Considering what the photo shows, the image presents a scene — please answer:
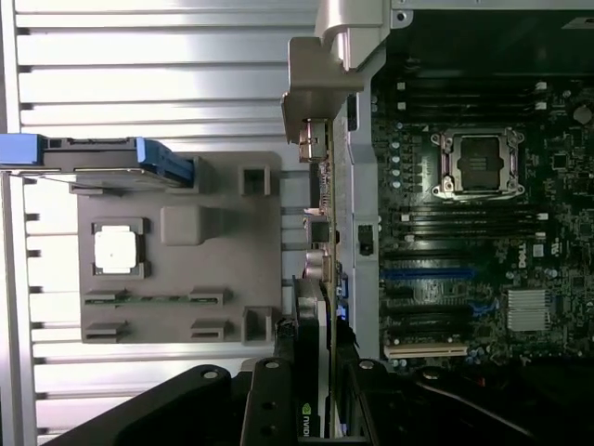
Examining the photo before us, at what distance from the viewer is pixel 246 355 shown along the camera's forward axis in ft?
1.34

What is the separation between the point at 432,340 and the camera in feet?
1.30

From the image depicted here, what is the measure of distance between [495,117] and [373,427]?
40.1cm

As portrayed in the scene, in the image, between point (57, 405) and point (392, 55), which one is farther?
point (57, 405)

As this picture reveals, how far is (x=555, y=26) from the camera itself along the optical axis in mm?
274

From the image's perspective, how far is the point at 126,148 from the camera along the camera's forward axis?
0.806 ft

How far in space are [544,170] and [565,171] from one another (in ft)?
0.08

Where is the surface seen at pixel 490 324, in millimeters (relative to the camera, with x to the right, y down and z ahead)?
(213, 107, 397)

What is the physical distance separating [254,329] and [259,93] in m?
0.25

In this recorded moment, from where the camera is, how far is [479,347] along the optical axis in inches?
15.68

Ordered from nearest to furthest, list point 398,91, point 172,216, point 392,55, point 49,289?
point 172,216
point 392,55
point 398,91
point 49,289

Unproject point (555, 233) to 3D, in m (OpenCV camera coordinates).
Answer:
(0.284, 0.007, 0.396)

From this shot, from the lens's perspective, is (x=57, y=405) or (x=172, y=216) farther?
(x=57, y=405)

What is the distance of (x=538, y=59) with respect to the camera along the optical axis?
343mm

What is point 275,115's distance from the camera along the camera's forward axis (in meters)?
0.40

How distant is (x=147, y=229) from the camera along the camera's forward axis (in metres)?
0.40

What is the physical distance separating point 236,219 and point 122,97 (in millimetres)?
185

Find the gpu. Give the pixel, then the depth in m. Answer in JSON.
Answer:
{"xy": [318, 279], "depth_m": 0.152}
